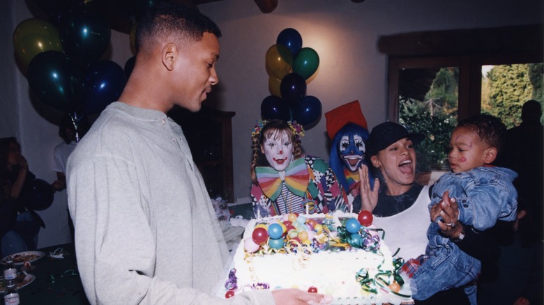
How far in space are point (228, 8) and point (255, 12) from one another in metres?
0.54

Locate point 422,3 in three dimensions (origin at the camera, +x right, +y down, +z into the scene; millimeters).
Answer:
(2239, -2219, 4516)

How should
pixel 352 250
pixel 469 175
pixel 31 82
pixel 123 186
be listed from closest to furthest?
pixel 123 186, pixel 352 250, pixel 469 175, pixel 31 82

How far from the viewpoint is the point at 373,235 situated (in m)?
1.54

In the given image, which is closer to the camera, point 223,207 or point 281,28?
point 223,207

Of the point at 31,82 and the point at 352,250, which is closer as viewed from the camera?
the point at 352,250

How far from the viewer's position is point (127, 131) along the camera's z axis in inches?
40.5

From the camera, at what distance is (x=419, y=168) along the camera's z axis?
12.0 feet

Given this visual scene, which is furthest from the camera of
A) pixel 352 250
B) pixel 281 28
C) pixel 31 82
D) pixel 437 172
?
pixel 281 28

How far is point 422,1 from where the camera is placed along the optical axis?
452 cm

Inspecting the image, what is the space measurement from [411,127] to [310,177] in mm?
2030

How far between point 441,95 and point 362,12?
1.76 metres

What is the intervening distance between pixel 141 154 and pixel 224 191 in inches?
170

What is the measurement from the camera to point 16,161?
3504mm

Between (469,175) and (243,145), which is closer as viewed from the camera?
(469,175)

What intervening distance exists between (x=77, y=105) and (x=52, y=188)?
6.08 ft

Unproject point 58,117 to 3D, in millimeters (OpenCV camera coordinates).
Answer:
(-3203, -528, 4562)

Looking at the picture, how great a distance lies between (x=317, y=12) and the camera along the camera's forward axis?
5035 mm

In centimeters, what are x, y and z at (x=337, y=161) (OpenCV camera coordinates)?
(73, 11, 341)

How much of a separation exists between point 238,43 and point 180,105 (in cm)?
463

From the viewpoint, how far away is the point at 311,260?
54.1 inches

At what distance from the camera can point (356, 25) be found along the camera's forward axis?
485 centimetres

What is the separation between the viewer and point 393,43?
4.62 meters
